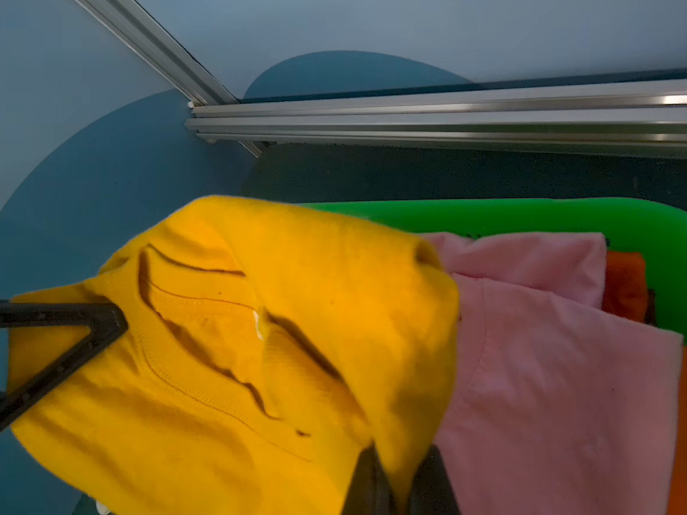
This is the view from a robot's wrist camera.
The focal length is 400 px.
Looking at point 10,243 and the orange shirt near 624,283, the one further back is point 10,243.
In this image, the depth of point 89,365 is roughly 0.206 metres.
From the lens, point 71,222 is about 0.474 metres away.
Depth-wise, of point 145,49 and point 23,35, the nearer is point 23,35.
Point 194,15 sits 0.434 metres from the camera.
Looking through the camera, point 595,455 is about 0.178 metres away.
